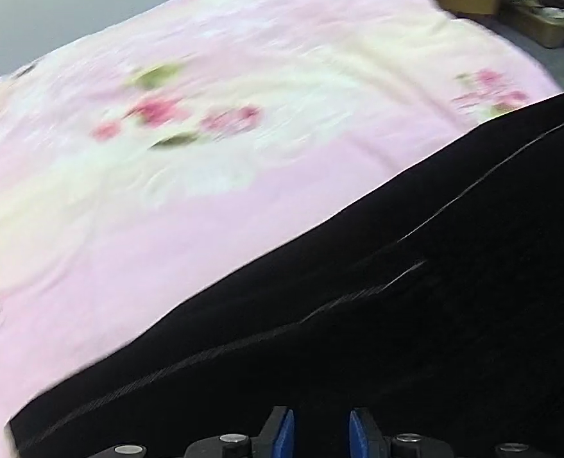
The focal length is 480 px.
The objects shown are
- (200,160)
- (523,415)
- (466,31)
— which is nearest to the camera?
(523,415)

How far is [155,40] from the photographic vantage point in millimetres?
694

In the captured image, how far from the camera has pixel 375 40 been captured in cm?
56.7

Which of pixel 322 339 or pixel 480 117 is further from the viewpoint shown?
pixel 480 117

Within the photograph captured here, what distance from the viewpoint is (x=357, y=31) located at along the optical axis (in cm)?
58.8

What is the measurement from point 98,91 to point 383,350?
0.53 meters

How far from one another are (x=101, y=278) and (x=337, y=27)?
0.44m

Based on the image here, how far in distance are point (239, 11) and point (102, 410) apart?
2.088 ft

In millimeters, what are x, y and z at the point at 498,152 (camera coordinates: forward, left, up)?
(371, -181, 70)

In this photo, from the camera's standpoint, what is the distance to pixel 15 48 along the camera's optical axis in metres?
1.52

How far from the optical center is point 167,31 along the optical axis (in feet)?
2.35

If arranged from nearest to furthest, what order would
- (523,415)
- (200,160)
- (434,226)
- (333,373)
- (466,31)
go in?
(523,415)
(333,373)
(434,226)
(200,160)
(466,31)

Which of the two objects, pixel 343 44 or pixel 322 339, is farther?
pixel 343 44

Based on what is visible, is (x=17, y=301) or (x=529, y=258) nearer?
(x=529, y=258)

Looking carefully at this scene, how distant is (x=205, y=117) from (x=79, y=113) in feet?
0.66

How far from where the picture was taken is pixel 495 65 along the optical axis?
0.51 metres

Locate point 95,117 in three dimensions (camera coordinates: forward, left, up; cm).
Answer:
(56.8, 23.9, 14.9)

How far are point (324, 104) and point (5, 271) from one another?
374 millimetres

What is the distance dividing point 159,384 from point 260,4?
622 millimetres

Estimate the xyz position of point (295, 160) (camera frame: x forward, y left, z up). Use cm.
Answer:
(45.1, -1.2, 6.6)

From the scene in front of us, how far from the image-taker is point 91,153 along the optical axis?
51.6 cm

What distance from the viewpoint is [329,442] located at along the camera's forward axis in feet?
0.86

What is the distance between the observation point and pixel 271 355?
0.975ft
